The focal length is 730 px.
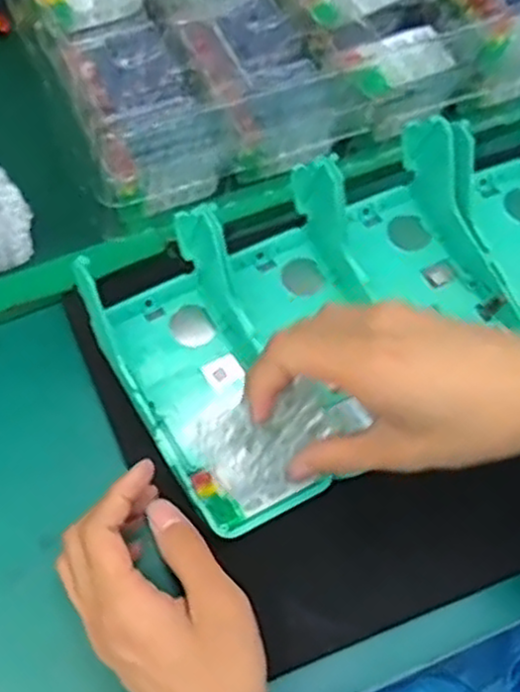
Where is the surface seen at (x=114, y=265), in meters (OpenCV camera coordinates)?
(-0.091, -0.047, 0.451)

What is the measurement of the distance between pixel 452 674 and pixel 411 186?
0.315m

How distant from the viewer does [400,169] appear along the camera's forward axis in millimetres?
503

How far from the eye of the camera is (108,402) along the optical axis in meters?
0.419

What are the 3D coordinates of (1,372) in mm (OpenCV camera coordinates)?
(-163, 17, 440)

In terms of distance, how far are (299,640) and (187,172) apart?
285 millimetres

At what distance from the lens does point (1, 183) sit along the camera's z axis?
410mm

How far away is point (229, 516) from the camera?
1.279 ft

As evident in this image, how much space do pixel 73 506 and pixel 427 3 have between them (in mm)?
388

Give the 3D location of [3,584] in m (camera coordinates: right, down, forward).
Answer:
(-0.162, 0.151, 0.429)

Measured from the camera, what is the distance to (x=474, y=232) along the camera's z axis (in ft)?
1.569

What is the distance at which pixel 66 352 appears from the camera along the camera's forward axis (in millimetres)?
449

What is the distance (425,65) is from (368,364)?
0.827 feet

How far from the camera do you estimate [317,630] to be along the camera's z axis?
381 mm

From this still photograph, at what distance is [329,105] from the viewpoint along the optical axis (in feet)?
1.570

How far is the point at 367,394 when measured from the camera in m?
0.323
